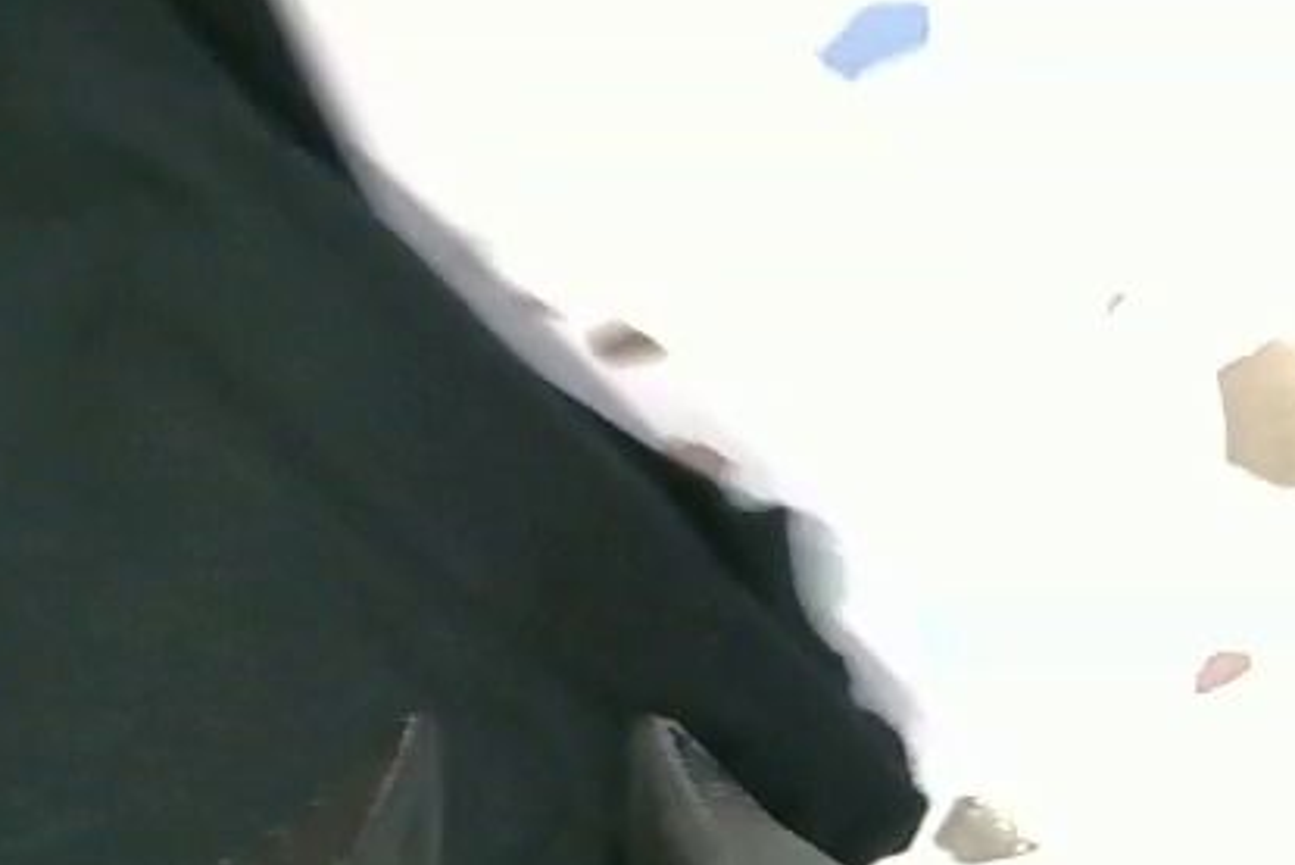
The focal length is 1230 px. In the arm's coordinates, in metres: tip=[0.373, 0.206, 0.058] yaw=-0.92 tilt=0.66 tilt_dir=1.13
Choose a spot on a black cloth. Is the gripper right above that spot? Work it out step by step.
Black cloth: pixel (23, 479)
Spot straight below the gripper: (635, 631)
Gap right in the image: about -0.110 m
Gap up in the image: about 0.017 m
Image right, in the arm's axes = (cos(yaw), sin(yaw)) = (cos(-0.92), sin(-0.92)) = (0.606, -0.796)
Image up, in the arm's axes = (-sin(yaw), cos(yaw)) = (0.796, 0.606)
Move = gap right * image right + gap up * image up = -0.110 * (0.606, -0.796) + 0.017 * (0.796, 0.606) = (-0.053, 0.098) m
New position = tip + move = (0.373, 0.206) + (-0.053, 0.098) = (0.320, 0.304) m
Distance to move = sqrt((-0.053)^2 + 0.098^2) = 0.111 m
Lined up (within 0.02 m)? 0.111 >= 0.02, so no
